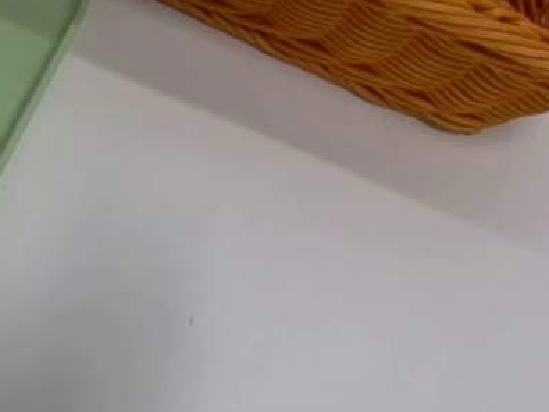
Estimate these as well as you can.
What's the depth of the spot at pixel column 523, row 344 in this frame?
a: 355 millimetres
b: 743 millimetres

a

What depth does the camera see the spot at pixel column 31, row 338 at?
a: 132 millimetres
b: 61 millimetres
c: 28 millimetres
d: 286 millimetres

d

How much distance separates the camera from the spot at pixel column 138, row 71?
a: 352 millimetres
b: 249 millimetres
c: 704 millimetres
d: 498 millimetres

a

Tell me the distance from the viewpoint to the spot at pixel column 509, row 215.
a: 565 millimetres
b: 384 millimetres

b

i need the depth for the spot at pixel column 218, row 137
a: 351 millimetres
b: 165 millimetres

a

Can you tell how far the spot at pixel column 300, row 120 is from the camera?
a: 370 millimetres
b: 196 millimetres

a

